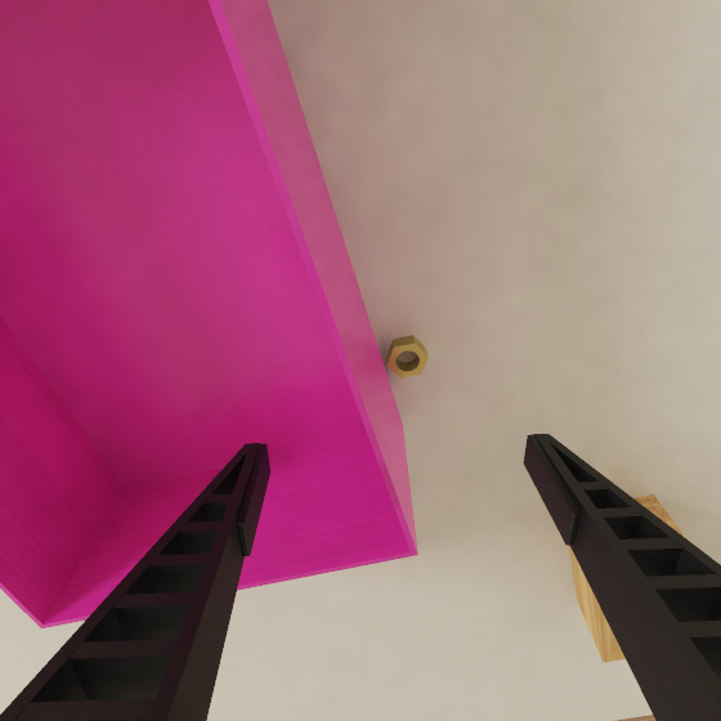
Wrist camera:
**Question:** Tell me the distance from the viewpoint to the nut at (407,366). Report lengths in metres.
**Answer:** 0.215 m

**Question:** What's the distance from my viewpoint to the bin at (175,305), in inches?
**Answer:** 8.0 in

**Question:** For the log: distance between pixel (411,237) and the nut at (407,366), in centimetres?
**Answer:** 5.7 cm

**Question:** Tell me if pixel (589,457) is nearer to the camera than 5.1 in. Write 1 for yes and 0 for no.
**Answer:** 0

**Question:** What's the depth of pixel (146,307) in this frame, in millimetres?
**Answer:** 203 mm

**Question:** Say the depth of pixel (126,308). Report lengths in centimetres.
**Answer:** 20.3 cm

